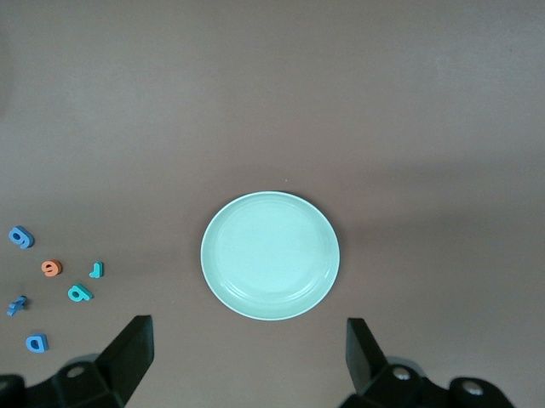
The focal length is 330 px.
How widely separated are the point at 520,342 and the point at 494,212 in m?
0.228

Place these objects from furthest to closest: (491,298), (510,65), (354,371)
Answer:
1. (491,298)
2. (510,65)
3. (354,371)

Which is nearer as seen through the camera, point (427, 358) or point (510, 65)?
point (510, 65)

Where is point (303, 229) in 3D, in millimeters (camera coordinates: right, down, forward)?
(42, 35, 481)

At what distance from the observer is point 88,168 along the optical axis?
18.56 inches

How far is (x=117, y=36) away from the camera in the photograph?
426mm

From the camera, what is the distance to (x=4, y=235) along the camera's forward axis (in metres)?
0.501

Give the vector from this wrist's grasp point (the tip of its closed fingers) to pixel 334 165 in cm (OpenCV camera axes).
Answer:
(9.4, -11.6, 29.6)

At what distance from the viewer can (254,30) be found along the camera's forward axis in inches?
16.52

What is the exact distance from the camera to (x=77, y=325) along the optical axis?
0.538 metres

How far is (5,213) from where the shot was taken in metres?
0.492

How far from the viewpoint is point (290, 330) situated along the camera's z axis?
0.528m

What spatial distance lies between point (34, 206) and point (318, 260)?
0.432 metres

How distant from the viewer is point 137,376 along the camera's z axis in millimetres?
134

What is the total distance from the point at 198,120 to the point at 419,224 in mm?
347

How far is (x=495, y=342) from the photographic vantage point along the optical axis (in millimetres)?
522

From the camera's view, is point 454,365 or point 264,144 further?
point 454,365

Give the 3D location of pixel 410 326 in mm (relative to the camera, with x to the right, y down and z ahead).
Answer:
(215, 193, 519)

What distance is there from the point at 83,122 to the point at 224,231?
0.249 metres

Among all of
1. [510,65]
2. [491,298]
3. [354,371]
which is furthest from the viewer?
[491,298]

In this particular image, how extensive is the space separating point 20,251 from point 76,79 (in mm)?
281

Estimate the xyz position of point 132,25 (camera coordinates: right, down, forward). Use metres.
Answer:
(-0.184, -0.233, 0.423)

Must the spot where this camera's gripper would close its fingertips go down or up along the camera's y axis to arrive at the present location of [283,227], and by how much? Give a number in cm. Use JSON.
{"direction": "up", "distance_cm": 2.8}

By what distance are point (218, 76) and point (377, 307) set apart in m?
0.412

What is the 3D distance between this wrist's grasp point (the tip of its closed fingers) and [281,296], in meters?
0.352

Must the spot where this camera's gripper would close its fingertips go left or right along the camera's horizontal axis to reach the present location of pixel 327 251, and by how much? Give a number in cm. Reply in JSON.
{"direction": "right", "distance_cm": 8.9}

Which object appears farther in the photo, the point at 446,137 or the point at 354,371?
the point at 446,137
